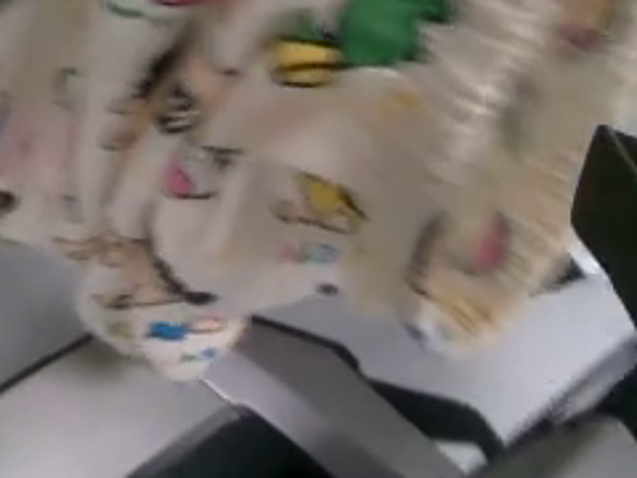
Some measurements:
**Question:** Quick one: the spot at pixel (258, 420) nearer the lens than the spot at pixel (513, 373)?
**Answer:** Yes

**Question:** Depth reading at the spot at pixel (104, 412)? Round it.
**Answer:** 56cm

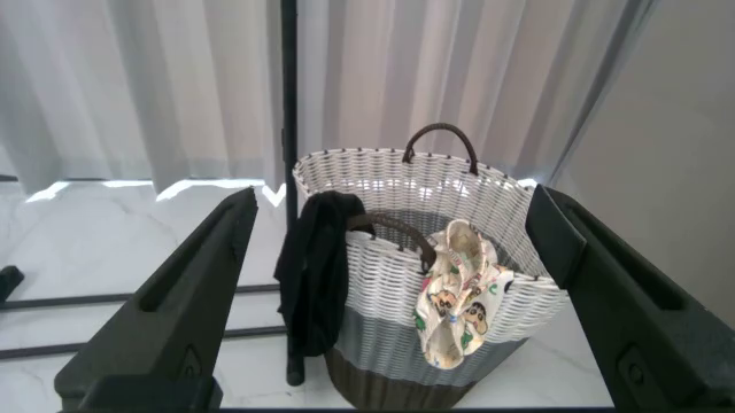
**Question:** Quick one: the spot at pixel (295, 142) nearer the lens than the spot at pixel (461, 335)?
**Answer:** No

**Question:** Depth reading at the spot at pixel (230, 68)? Round it.
**Answer:** 116cm

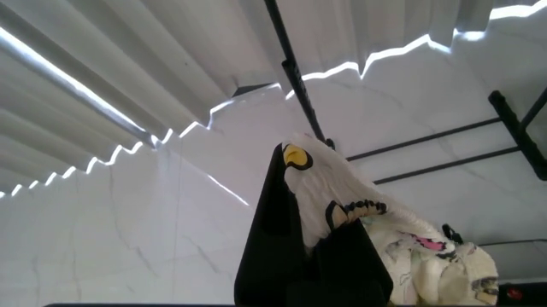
**Question:** Quick one: the spot at pixel (498, 228) nearer the lens than the spot at pixel (364, 66)?
**Answer:** Yes

**Question:** Depth reading at the spot at pixel (63, 208)? Round it.
**Answer:** 178cm

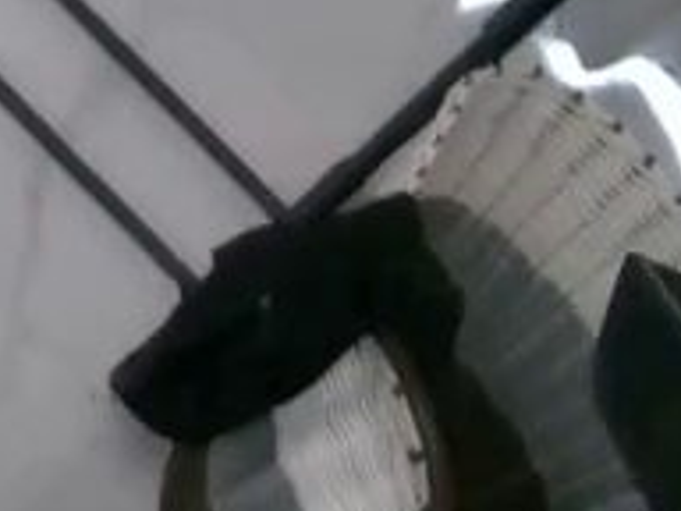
**Question:** Quick one: the spot at pixel (547, 345) nearer the lens than the spot at pixel (310, 26)?
**Answer:** Yes

**Question:** Depth reading at the spot at pixel (356, 477)? Round it.
**Answer:** 74cm

